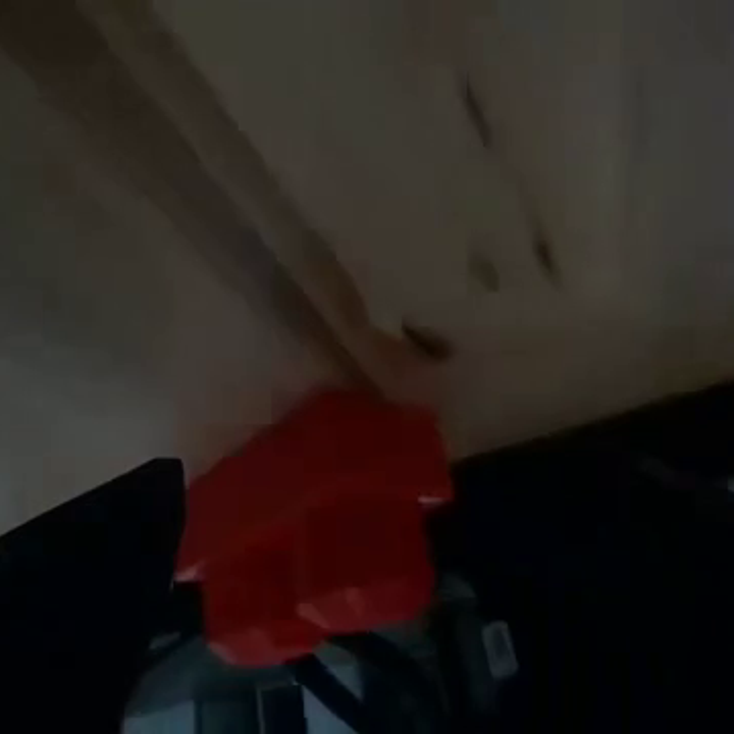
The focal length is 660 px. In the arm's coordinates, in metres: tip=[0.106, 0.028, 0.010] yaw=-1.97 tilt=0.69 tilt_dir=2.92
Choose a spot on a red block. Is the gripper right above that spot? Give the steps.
Red block: pixel (319, 508)
Where the gripper would land: (386, 371)
Gap right in the image: about -0.015 m
Gap up in the image: about -0.010 m
Image right, in the arm's axes = (cos(yaw), sin(yaw)) = (cos(-1.97), sin(-1.97)) = (-0.389, -0.921)
Image up, in the arm's axes = (-sin(yaw), cos(yaw)) = (0.921, -0.389)
Move = gap right * image right + gap up * image up = -0.015 * (-0.389, -0.921) + (-0.010) * (0.921, -0.389) = (-0.003, 0.018) m
Target = tip + move = (0.106, 0.028) + (-0.003, 0.018) = (0.103, 0.046) m
Length of the move = sqrt((-0.003)^2 + 0.018^2) = 0.018 m
Lined up (within 0.02 m)? 0.018 < 0.02, so yes
